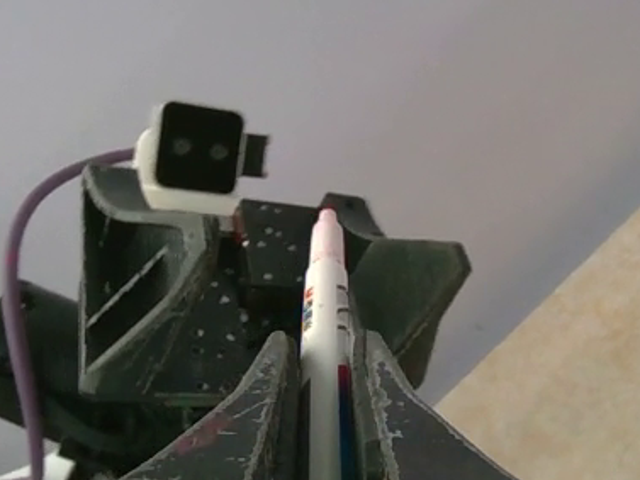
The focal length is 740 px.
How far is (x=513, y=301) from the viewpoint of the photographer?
83.6 centimetres

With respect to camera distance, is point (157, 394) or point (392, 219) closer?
point (157, 394)

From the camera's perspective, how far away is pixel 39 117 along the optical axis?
2.225ft

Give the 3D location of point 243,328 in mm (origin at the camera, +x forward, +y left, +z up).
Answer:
(302, 31, -36)

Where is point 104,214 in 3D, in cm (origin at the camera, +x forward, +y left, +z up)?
(28.8, 8.3, 1.0)

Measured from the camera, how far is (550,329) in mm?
740

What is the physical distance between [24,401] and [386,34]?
0.504 metres

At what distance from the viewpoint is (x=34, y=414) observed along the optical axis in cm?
34.5

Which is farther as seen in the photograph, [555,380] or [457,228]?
[457,228]

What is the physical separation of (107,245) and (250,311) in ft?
0.212

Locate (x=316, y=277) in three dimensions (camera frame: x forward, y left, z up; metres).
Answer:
(0.168, 0.000, -0.009)

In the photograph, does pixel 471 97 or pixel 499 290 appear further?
pixel 499 290

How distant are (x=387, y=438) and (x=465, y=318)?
76.0 centimetres

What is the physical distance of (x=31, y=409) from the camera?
0.343 meters

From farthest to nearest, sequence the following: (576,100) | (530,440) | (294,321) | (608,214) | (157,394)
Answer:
1. (608,214)
2. (576,100)
3. (530,440)
4. (294,321)
5. (157,394)

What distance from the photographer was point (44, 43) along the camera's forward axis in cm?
65.9

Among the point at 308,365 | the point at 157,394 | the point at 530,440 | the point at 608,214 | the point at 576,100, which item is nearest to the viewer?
the point at 308,365

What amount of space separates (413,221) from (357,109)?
5.34 inches

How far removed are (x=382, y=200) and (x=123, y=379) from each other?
1.779 feet

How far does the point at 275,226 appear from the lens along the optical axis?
1.099 ft

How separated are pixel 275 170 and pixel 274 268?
0.426 metres

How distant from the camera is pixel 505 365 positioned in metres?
0.754

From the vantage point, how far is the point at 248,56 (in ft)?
2.283
